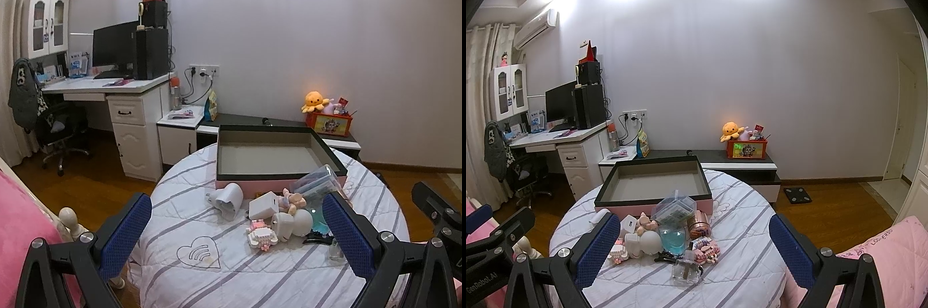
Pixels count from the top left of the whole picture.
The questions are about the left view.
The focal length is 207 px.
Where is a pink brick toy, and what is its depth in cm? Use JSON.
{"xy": [262, 237], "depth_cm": 28.7}
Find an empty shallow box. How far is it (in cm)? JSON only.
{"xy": [267, 154], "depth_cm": 55.1}
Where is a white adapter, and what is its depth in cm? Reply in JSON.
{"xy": [228, 198], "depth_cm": 34.0}
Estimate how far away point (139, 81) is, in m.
1.285
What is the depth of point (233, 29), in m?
1.430
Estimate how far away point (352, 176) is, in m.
0.465
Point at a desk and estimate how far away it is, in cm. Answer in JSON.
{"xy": [113, 88], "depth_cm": 116.4}
